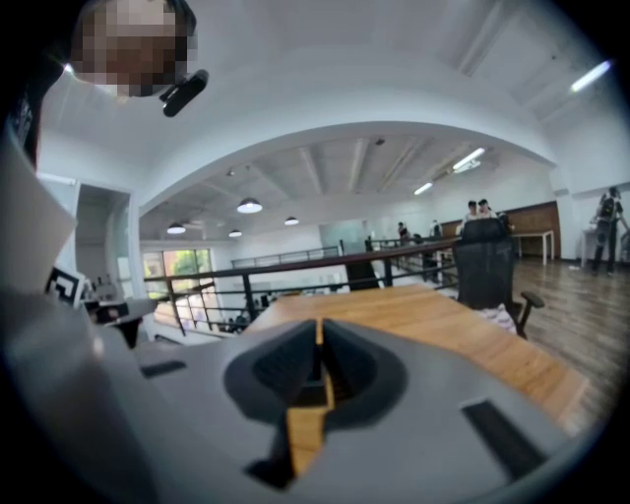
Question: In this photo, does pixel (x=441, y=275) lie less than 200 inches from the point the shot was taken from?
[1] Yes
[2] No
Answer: [1]

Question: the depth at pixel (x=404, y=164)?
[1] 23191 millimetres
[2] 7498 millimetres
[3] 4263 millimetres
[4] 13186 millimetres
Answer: [3]

